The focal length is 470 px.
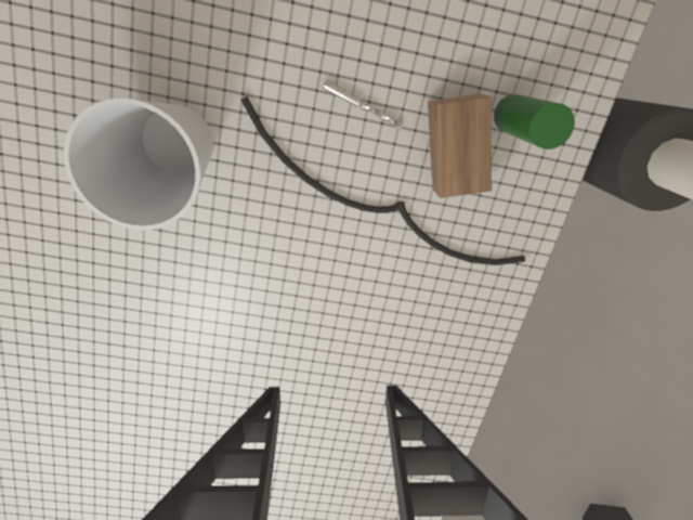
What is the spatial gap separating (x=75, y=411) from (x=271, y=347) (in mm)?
229

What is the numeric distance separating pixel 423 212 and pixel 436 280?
7.2 centimetres

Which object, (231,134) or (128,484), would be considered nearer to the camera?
(231,134)

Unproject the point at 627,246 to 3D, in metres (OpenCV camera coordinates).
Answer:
(0.842, -0.041, 1.399)

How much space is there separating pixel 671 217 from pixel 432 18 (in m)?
1.336

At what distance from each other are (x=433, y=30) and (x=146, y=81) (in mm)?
234

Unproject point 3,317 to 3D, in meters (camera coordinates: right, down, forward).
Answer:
(-0.335, 0.057, 0.456)

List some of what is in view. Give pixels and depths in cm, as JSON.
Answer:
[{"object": "cylinder", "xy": [535, 120], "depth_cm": 32.8}, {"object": "cup", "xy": [138, 160], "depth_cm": 38.0}, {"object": "block", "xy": [460, 144], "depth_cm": 37.8}]

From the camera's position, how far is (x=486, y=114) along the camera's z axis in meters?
0.370

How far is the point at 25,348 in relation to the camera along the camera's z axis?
47.1cm

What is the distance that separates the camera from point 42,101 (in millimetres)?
379

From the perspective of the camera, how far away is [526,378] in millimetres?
1582

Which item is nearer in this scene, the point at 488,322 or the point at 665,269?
the point at 488,322

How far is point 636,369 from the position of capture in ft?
5.212

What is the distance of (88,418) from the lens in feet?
1.675

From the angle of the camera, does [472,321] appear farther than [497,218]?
Yes

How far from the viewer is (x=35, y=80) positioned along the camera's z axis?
0.373 metres

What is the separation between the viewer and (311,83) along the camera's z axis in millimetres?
383
